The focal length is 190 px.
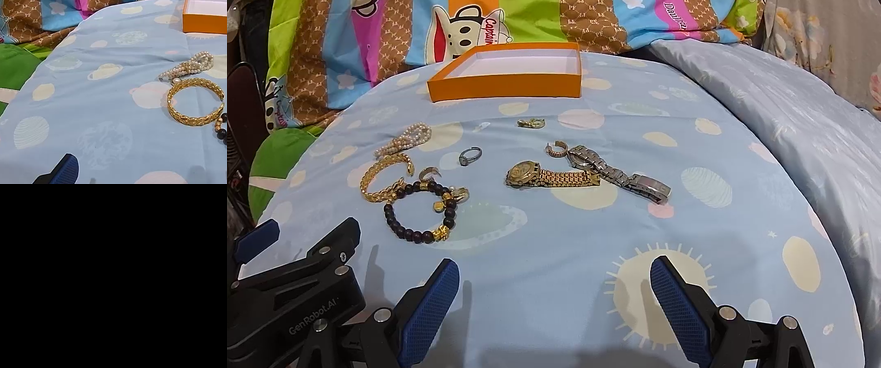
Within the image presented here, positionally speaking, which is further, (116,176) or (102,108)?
(102,108)

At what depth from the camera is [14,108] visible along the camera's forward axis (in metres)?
0.25

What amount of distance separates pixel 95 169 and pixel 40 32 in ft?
1.79

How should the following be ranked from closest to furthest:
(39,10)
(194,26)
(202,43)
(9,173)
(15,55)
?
(9,173)
(202,43)
(194,26)
(15,55)
(39,10)

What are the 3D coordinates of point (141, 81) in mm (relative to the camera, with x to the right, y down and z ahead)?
(32, -12, 220)

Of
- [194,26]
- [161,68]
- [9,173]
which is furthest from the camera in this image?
[194,26]

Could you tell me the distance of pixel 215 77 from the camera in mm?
194

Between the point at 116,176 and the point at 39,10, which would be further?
the point at 39,10

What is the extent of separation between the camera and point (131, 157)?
150 mm

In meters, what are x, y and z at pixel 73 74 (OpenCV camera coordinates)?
(-0.057, -0.024, 0.268)

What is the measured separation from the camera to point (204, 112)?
0.535 feet

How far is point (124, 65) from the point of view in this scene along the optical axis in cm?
25.3

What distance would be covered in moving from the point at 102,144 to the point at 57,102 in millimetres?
92

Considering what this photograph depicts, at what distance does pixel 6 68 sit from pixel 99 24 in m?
0.27

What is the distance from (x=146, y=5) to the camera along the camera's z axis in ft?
1.41

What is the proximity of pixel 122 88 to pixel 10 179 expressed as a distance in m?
0.16

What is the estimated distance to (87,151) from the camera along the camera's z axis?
0.17 m

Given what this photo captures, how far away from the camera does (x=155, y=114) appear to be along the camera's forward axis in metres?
0.18

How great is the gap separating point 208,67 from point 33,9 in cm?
54.5

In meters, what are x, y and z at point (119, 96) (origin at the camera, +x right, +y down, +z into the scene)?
(0.007, 0.005, 0.208)

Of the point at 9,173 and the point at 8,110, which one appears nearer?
the point at 9,173

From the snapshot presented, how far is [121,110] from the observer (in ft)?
0.63
